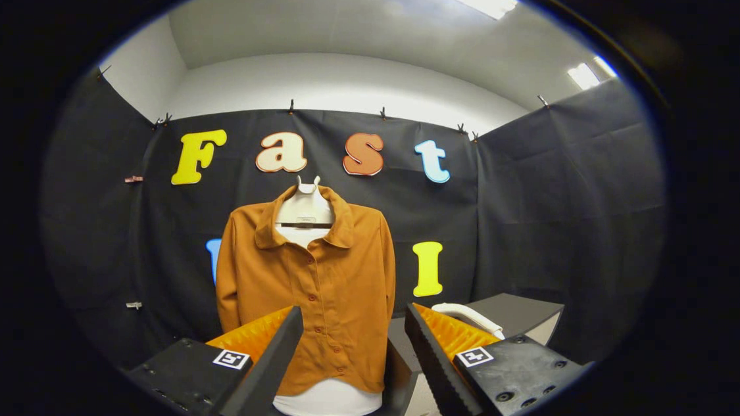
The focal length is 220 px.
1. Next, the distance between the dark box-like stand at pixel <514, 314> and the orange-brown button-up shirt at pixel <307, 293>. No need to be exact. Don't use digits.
Sixty-four centimetres.
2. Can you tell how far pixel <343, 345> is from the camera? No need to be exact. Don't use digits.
Forty-one centimetres.
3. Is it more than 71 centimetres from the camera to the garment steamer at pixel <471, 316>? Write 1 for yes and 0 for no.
0
